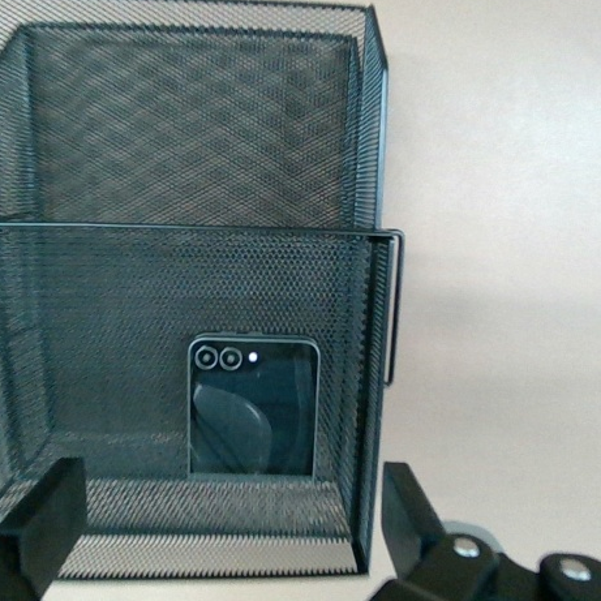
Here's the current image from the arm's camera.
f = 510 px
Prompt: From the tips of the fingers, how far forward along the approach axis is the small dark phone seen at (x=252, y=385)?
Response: 4 inches.

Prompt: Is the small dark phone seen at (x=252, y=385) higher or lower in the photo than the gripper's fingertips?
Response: Higher.

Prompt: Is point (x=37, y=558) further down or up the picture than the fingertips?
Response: Down.

